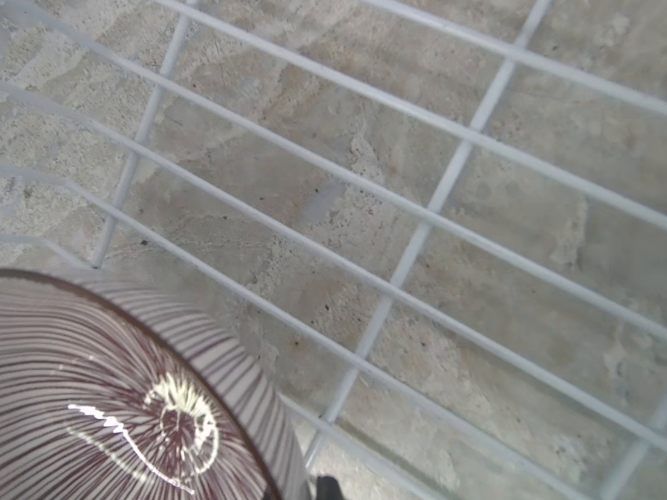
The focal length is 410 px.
### quick q: the surface at (x=8, y=47) farther from cam than the surface at (x=478, y=202)?
Yes.

### Measure the straight-line distance from the surface at (x=478, y=202) to the surface at (x=273, y=136). In centimetres, please. Leave out the unit.
7.7

### Find the distance between the surface at (x=349, y=274) and the camera. In centimetres, please. Leave out the unit.
16.1

### Q: distance between the surface at (x=395, y=192) and the surface at (x=349, y=274) (centimetres)? Leave out the unit.
3.5

### Kindly provide the distance between the surface at (x=301, y=18) and the surface at (x=199, y=158). In centimetres, please. Leave out the unit.
6.7

### Depth of the surface at (x=395, y=192) from the viewer (centimetres)? Leave out the unit.
15.7

### Guess how far the surface at (x=301, y=18) is from the lens. In centimetres, please. Leave out the unit.
16.3

### Say the depth of the surface at (x=199, y=158). In centimetres, please. Leave out the unit.
17.3

